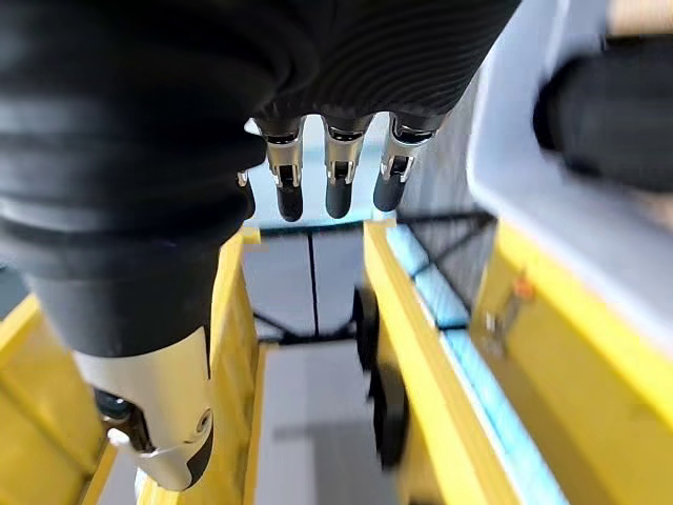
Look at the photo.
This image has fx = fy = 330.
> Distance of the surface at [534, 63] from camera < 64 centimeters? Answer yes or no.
yes
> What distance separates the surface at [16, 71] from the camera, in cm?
~3.9 centimeters
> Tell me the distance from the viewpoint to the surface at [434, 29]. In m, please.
~0.063 meters
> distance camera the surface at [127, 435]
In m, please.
~0.077 meters
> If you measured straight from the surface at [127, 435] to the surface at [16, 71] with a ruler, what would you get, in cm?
~7.3 centimeters
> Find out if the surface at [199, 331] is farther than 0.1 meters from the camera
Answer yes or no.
no
